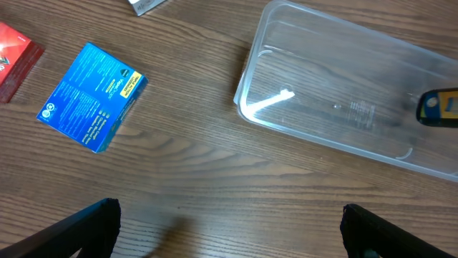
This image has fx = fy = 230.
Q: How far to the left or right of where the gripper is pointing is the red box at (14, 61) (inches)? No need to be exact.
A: left 10
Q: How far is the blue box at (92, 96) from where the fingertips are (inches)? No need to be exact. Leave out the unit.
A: 10
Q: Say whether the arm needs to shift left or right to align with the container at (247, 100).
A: right
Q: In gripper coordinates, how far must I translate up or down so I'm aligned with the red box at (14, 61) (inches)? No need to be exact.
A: up 1
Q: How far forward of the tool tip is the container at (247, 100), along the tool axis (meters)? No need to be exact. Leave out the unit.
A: 0.25
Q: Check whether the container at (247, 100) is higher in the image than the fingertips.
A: yes
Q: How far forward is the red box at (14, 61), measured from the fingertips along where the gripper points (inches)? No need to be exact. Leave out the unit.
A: 8
